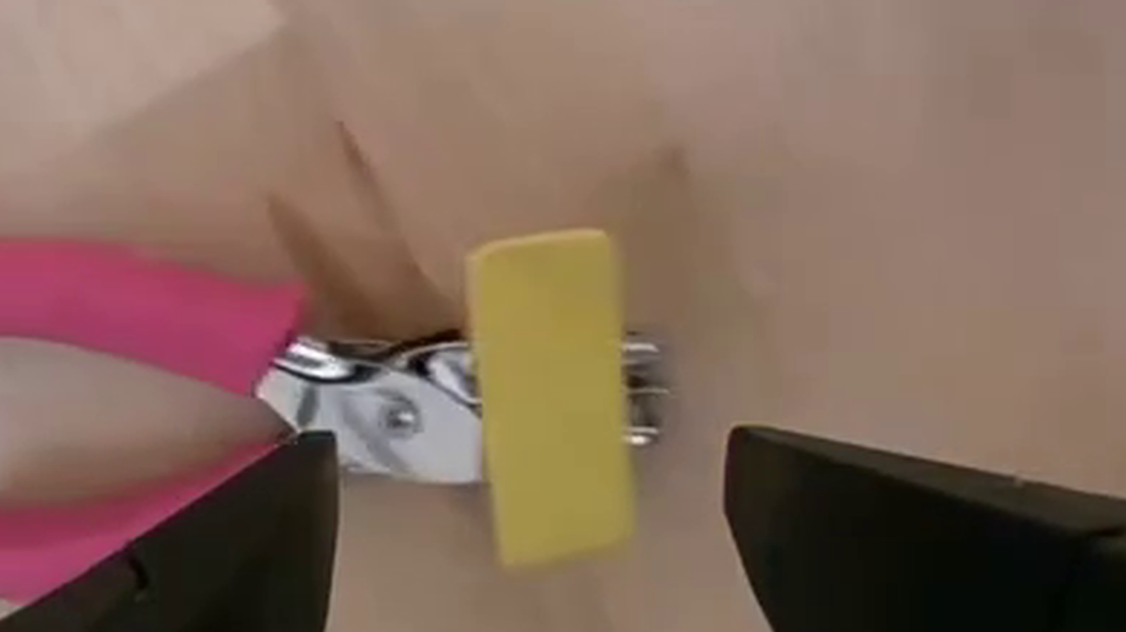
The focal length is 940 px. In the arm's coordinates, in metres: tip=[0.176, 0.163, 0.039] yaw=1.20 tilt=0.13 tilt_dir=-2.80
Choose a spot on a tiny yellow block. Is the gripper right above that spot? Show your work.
Tiny yellow block: at (547, 330)
Spot straight below the gripper: (543, 388)
Offset right in the image ≈ 0.000 m
Offset up in the image ≈ 0.009 m
Image right, in the arm's axes = (cos(yaw), sin(yaw)) = (cos(1.20), sin(1.20)) = (0.362, 0.932)
Image up, in the arm's axes = (-sin(yaw), cos(yaw)) = (-0.932, 0.362)
Move = offset right · image right + offset up · image up = 0.000 · (0.362, 0.932) + 0.009 · (-0.932, 0.362) = (-0.008, 0.003) m
Goal = tip + move = (0.176, 0.163) + (-0.008, 0.003) = (0.168, 0.166) m
Distance to move = √((-0.008)² + 0.003²) = 0.009 m
Lined up (within 0.02 m)? 0.009 < 0.02, so yes
